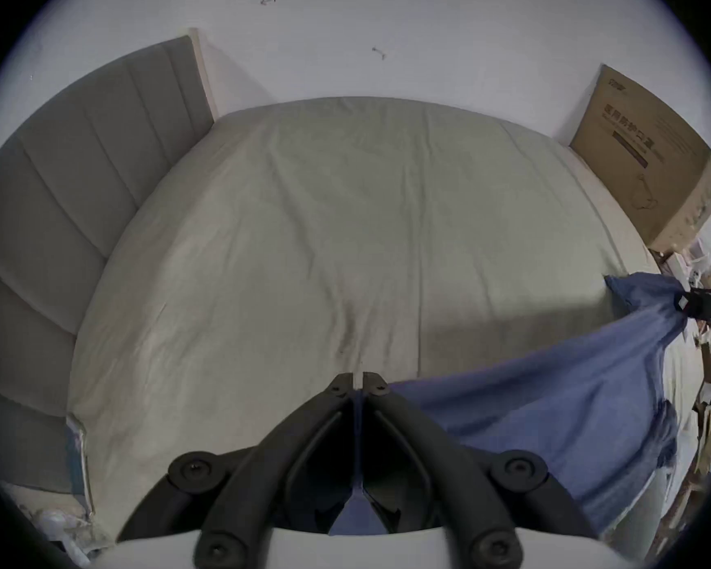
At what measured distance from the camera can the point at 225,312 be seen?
231 millimetres

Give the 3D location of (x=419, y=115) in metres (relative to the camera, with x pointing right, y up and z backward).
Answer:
(0.178, 0.470, -0.518)

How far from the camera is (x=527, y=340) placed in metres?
0.21

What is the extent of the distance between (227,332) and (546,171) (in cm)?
74.5

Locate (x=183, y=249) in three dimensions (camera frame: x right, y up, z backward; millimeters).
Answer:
(-254, 50, -278)

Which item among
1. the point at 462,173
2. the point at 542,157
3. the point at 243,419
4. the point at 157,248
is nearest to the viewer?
the point at 243,419

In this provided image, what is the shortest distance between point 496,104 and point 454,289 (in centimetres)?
85.2

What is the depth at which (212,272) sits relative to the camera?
25.8cm

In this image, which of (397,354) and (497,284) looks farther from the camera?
(497,284)

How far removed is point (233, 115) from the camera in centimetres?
58.5

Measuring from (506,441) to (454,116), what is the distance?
0.78 m

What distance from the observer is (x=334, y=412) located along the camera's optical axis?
0.08 m

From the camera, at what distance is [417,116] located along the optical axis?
51.0 centimetres

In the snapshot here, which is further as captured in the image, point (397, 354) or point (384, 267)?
point (384, 267)

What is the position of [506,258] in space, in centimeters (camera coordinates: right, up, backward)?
(20.5, 3.4, -27.0)

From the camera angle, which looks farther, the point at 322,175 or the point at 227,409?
the point at 322,175

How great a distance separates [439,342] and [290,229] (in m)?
0.22

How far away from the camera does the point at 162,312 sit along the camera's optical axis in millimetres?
228

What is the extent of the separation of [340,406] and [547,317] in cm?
29.0

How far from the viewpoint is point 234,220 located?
0.30m

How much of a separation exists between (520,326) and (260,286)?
11.96 inches

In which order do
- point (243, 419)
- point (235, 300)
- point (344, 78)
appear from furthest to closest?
point (344, 78)
point (235, 300)
point (243, 419)

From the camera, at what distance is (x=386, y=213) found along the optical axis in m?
0.30
